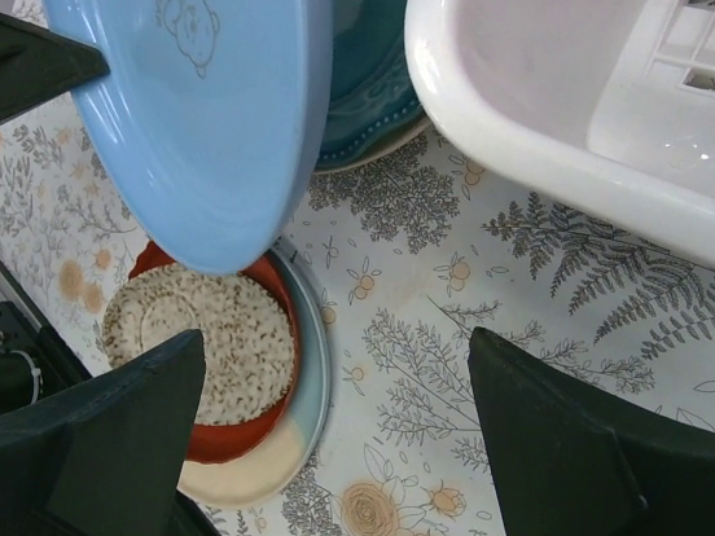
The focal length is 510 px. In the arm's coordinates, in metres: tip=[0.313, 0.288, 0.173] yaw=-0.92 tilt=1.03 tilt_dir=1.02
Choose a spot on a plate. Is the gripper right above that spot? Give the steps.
Plate: at (204, 118)
Spot straight below the gripper: (487, 323)
Error right in the image ≈ -0.078 m
Error up in the image ≈ 0.088 m
Image right, in the arm's axes = (cos(yaw), sin(yaw)) = (cos(-0.92), sin(-0.92)) = (0.606, -0.796)
Image up, in the arm's axes = (-sin(yaw), cos(yaw)) = (0.796, 0.606)
Move = error right · image right + error up · image up = -0.078 · (0.606, -0.796) + 0.088 · (0.796, 0.606) = (0.023, 0.115) m
Target = tip + move = (0.313, 0.288) + (0.023, 0.115) = (0.336, 0.403) m
Length of the move = √(0.023² + 0.115²) = 0.117 m
Lined up (within 0.02 m)? 0.117 ≥ 0.02, so no
